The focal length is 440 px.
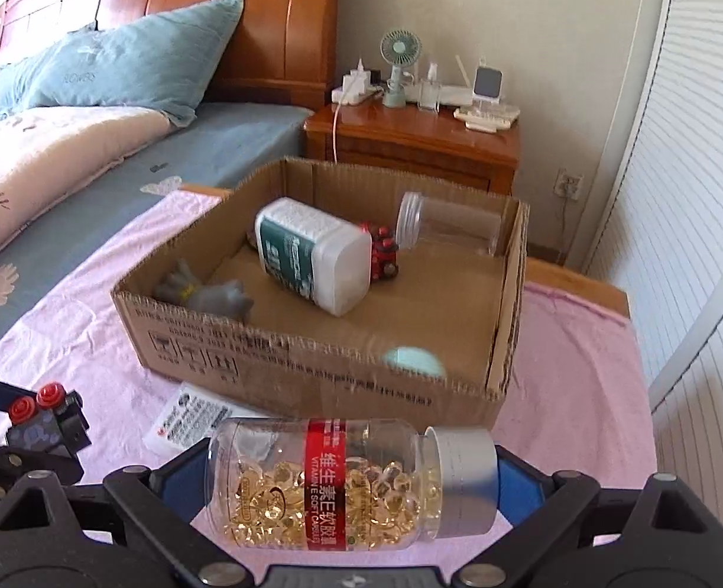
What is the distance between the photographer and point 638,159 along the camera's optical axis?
3.150 ft

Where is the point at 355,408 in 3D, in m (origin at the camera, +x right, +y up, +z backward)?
(-0.003, -0.064, -0.242)

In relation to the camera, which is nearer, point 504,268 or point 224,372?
point 224,372

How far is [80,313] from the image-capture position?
351 mm

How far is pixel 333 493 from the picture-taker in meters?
0.103

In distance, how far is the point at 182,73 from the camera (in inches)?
36.64

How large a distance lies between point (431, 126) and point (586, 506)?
99.6 centimetres

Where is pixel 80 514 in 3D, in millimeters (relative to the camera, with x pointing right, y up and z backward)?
(-59, -44, -70)

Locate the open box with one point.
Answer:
(309, 365)

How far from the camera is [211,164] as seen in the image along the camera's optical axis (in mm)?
808

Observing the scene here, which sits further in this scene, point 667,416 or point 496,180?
point 496,180

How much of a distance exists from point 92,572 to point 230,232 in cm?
36.1

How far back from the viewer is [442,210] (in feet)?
1.277

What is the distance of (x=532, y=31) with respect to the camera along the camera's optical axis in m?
0.991

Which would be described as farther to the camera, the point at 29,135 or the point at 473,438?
the point at 29,135

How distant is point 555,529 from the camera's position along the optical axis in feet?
0.205

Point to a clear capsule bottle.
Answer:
(262, 483)

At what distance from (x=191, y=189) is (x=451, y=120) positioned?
709mm

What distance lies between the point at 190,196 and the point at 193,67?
65.6cm
